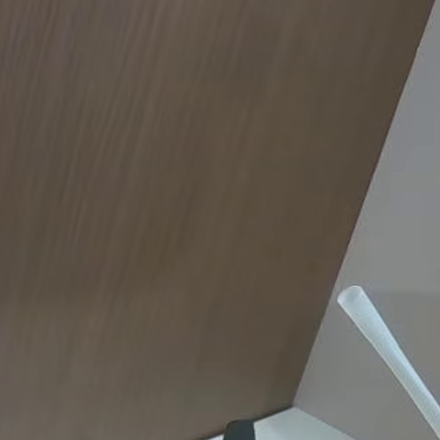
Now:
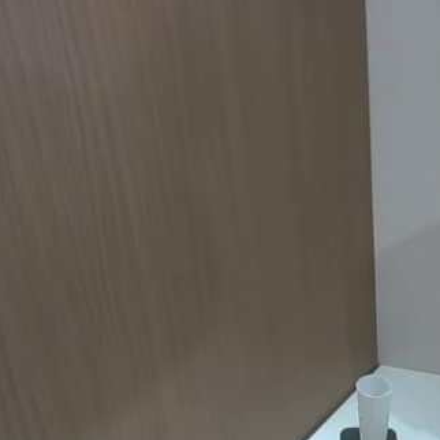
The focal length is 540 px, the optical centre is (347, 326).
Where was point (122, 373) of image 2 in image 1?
[63, 274]
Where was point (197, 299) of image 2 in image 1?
[162, 246]
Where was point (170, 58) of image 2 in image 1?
[235, 23]
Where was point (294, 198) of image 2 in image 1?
[283, 206]
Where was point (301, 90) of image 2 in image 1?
[326, 118]
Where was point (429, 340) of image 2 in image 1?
[349, 398]
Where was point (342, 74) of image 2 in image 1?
[364, 125]
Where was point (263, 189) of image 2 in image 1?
[261, 181]
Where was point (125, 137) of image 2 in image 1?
[168, 63]
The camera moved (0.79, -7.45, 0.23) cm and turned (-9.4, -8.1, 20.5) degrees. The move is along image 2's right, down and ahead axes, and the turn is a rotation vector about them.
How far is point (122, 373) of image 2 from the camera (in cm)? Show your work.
In image 1: (63, 274)
Lens distortion: small
Corrected for the turn = (63, 274) rotated by (9.4, 8.1, -20.5) degrees = (134, 276)
Disparity in y = 276 − 373 = -97 px
Pixels from centre = 276 − 326 = -50 px
Depth = (focal length × move down − pixels from centre × move ahead) / disparity = (540 × (-7.45) − (-50) × 0.23) / (-97) = (-4023 − (-11.5)) / (-97) = -4011.5 / (-97) = 41.4 cm
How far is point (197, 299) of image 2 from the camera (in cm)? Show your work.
In image 1: (162, 246)
Lens distortion: small
Corrected for the turn = (162, 246) rotated by (9.4, 8.1, -20.5) degrees = (207, 216)
Disparity in y = 216 − 299 = -83 px
Pixels from centre = 216 − 326 = -110 px
Depth = (focal length × move down − pixels from centre × move ahead) / disparity = (540 × (-7.45) − (-110) × 0.23) / (-83) = (-4023 − (-25.3)) / (-83) = -3997.7 / (-83) = 48.2 cm
